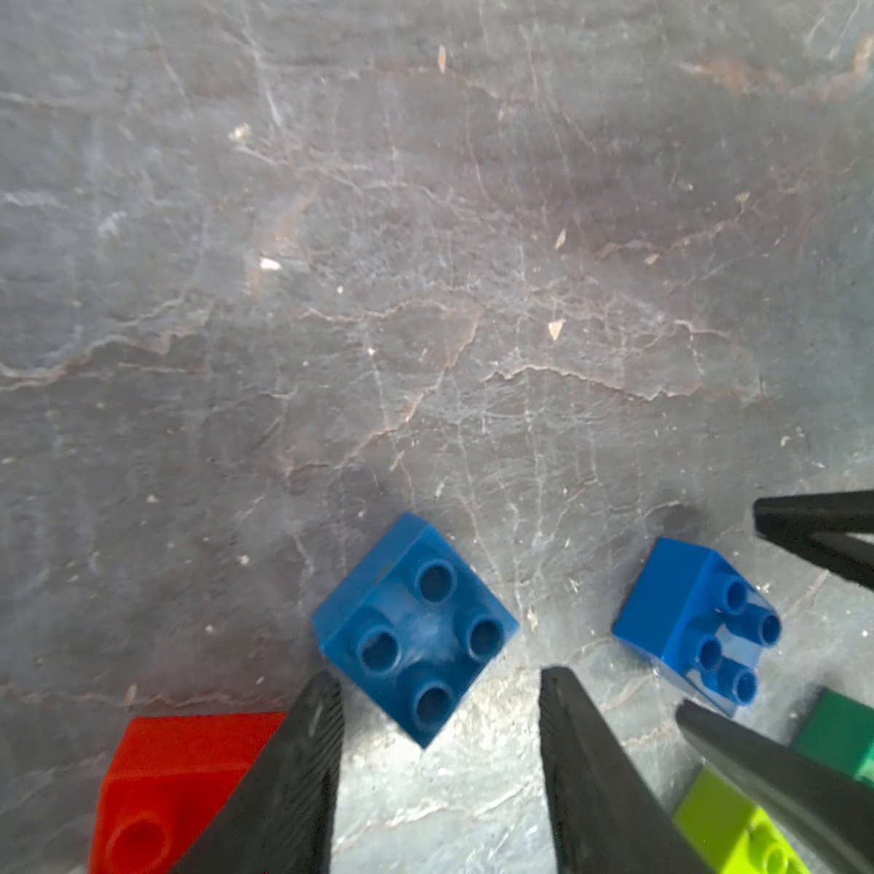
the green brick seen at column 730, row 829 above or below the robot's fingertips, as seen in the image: below
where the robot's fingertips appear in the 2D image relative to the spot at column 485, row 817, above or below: above
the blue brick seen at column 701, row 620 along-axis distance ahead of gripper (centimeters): 3.2
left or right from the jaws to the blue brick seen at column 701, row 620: right
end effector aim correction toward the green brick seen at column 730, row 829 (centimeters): 8.2 to the right and 6.8 down
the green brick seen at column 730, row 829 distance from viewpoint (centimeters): 13.6
